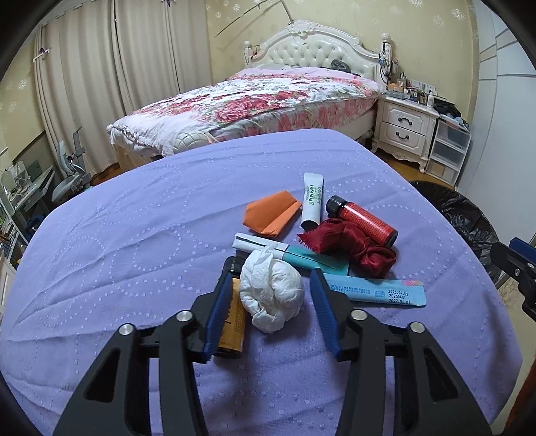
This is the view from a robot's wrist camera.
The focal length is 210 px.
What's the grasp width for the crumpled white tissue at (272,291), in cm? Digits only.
3.7
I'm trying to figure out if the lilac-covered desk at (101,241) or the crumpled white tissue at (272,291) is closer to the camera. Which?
crumpled white tissue
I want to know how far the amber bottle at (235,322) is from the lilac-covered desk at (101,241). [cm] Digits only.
21.6
